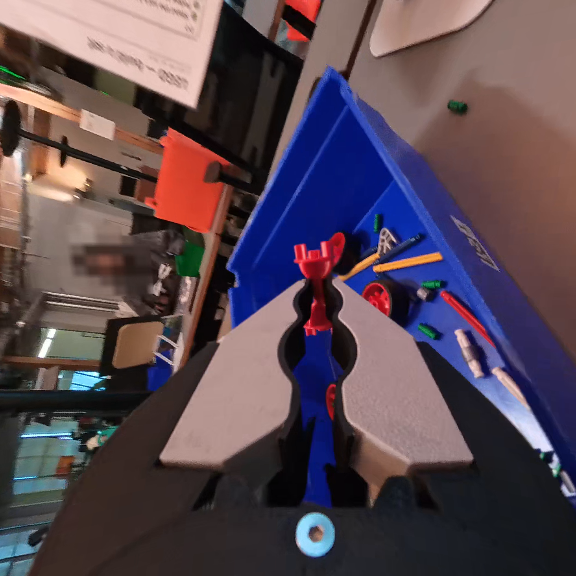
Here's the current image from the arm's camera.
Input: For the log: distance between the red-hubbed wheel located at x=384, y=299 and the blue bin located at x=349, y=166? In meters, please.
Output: 0.121 meters.
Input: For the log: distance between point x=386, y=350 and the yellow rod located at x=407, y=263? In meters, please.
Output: 0.183 meters.
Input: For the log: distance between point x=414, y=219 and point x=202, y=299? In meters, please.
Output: 1.664 meters.
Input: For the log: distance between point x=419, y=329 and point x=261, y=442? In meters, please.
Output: 0.195 meters.
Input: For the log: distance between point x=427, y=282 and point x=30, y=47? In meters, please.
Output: 7.772 meters.
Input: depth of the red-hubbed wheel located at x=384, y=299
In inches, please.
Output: 10.0 inches.
